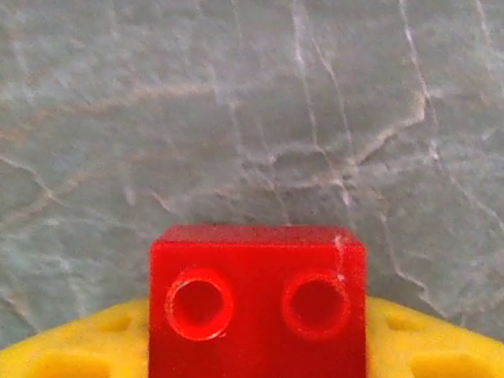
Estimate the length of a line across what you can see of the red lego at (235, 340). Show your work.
Physical span ≈ 3.1 cm
Endpoints: (149, 340), (365, 340)
Span in the image = 365 - 149 = 216 px
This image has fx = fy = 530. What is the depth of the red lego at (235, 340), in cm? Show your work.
Distance from the camera = focal length × physical span / span in the image = 530 × 3.1 / 216 = 7.6 cm
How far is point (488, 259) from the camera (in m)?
0.099
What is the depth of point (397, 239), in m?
0.101
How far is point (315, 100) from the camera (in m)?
0.103
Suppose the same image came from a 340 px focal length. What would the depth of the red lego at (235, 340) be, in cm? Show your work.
Distance from the camera = focal length × physical span / span in the image = 340 × 3.1 / 216 = 4.9 cm
